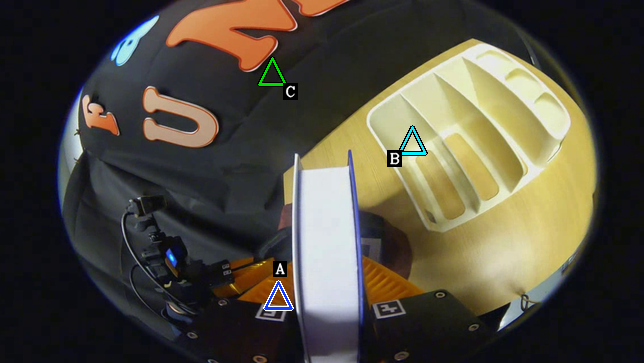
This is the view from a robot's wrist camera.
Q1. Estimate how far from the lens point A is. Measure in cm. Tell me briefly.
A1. Roughly 8.4 cm from the viewpoint.

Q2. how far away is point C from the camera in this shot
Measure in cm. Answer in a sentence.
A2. Point C sits about 35.5 cm away.

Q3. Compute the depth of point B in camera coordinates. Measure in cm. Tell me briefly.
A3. 35.5 cm or so.

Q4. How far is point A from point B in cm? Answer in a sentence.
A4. The distance is about 39.3 cm.

